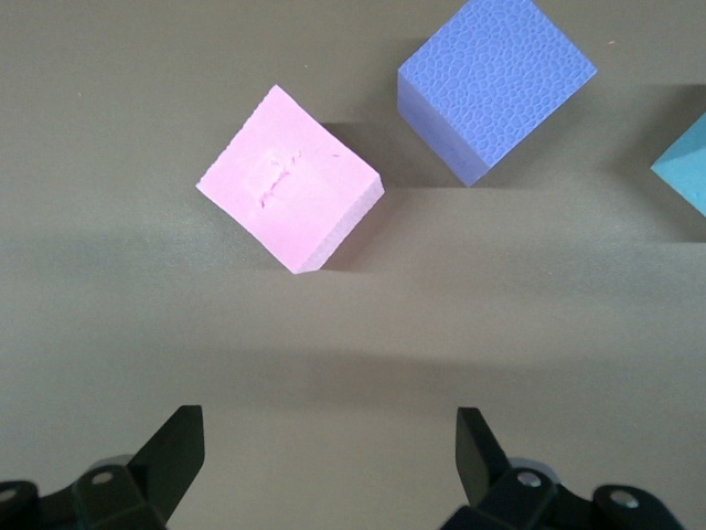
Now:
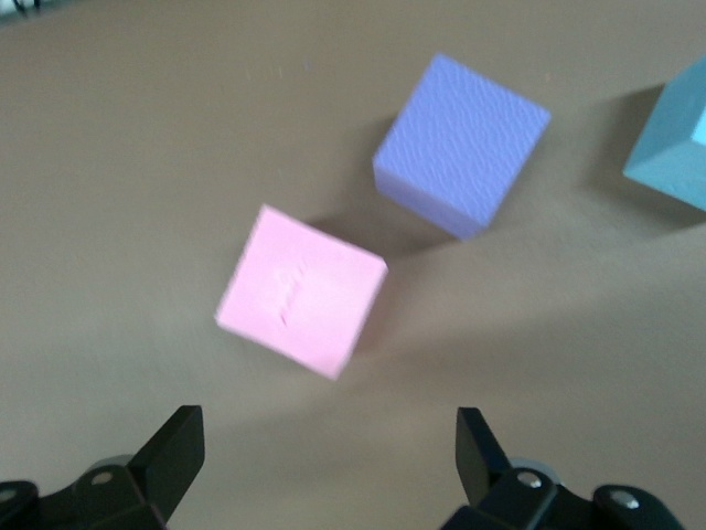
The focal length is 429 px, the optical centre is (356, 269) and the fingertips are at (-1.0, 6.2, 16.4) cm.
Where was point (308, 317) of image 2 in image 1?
[288, 208]
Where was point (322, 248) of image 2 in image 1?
[320, 141]
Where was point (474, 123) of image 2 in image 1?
[515, 55]
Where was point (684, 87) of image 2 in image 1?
out of view
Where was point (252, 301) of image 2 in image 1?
[237, 178]
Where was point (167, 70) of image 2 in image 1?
out of view
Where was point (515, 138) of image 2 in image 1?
[551, 85]
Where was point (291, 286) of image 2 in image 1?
[280, 172]
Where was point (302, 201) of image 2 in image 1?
[320, 102]
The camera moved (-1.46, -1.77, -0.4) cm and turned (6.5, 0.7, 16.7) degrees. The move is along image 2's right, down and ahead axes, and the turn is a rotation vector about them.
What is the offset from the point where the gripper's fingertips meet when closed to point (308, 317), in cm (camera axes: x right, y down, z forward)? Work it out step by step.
Match in image 1: (288, 208)
Lens distortion: small
With the camera's turn undone = (288, 208) rotated by (-6.5, -0.7, -16.7) degrees = (276, 279)
Shift in y = 279 − 317 = -38 px
Pixels from centre = 279 − 269 = 10 px
Depth = (focal length × move down − pixels from centre × move ahead) ÷ shift = (429 × (-1.77) − 10 × (-0.4)) ÷ (-38) = (-759.33 − (-4)) ÷ (-38) = -755.33 ÷ (-38) = 19.9 cm
Right of the camera = (x − centre x) × depth ÷ focal length = (308 − 356) × 19.9 ÷ 429 = -2.2 cm
Down from the camera = (y − centre y) × depth ÷ focal length = (317 − 269) × 19.9 ÷ 429 = 2.2 cm
Offset = (right, down, depth) − fingertips = (-2.2, 2.2, 19.9) − (-1.0, 6.2, 16.4) = (-1.2, -4.0, 3.5) cm
If I closed now, would that point be between the fingertips? no
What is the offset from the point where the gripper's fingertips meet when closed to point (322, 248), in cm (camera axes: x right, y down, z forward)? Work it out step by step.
Match in image 1: (320, 141)
Lens distortion: small
With the camera's turn undone = (320, 141) rotated by (-6.5, -0.7, -16.7) degrees = (288, 208)
Shift in y = 208 − 248 = -40 px
Pixels from centre = 208 − 269 = -61 px
Depth = (focal length × move down − pixels from centre × move ahead) ÷ shift = (429 × (-1.77) − (-61) × (-0.4)) ÷ (-40) = (-759.33 − 24.4) ÷ (-40) = -783.73 ÷ (-40) = 19.6 cm
Right of the camera = (x − centre x) × depth ÷ focal length = (322 − 356) × 19.6 ÷ 429 = -1.6 cm
Down from the camera = (y − centre y) × depth ÷ focal length = (248 − 269) × 19.6 ÷ 429 = -1.0 cm
Offset = (right, down, depth) − fingertips = (-1.6, -1.0, 19.6) − (-1.0, 6.2, 16.4) = (-0.6, -7.2, 3.2) cm
If I closed now, would that point be between the fingertips? no
